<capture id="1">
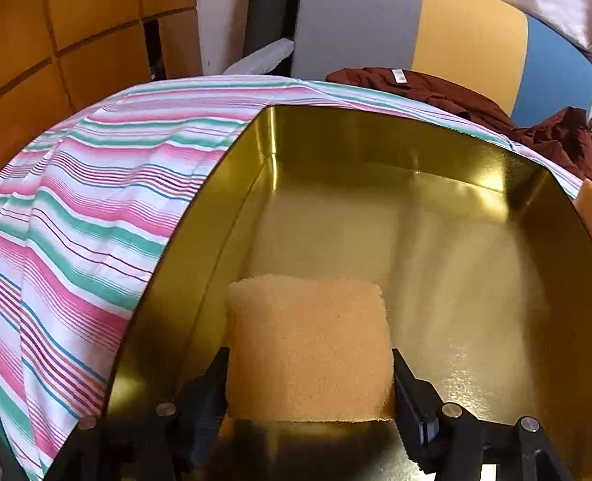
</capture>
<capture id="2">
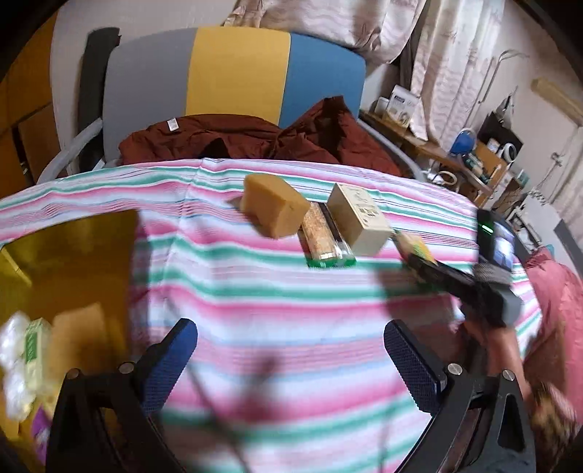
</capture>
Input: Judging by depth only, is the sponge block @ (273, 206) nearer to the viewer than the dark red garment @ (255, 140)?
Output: yes
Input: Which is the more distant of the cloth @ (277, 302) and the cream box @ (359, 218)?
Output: The cream box lies farther out.
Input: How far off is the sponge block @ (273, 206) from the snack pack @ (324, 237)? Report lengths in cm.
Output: Best guess: 7 cm.
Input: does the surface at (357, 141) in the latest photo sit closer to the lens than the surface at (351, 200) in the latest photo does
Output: no
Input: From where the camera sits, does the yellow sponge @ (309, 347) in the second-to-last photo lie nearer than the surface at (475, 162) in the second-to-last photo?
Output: yes
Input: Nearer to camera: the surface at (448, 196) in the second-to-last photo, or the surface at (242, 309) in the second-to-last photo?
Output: The closer one is the surface at (242, 309) in the second-to-last photo.
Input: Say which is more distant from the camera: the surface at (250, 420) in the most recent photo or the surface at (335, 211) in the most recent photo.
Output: The surface at (335, 211) in the most recent photo lies farther out.
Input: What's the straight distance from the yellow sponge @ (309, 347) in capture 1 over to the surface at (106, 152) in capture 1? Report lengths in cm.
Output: That's roughly 34 cm.
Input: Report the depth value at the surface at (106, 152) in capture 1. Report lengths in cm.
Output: Its depth is about 28 cm.
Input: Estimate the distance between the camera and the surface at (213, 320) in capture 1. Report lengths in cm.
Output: Depth: 15 cm.
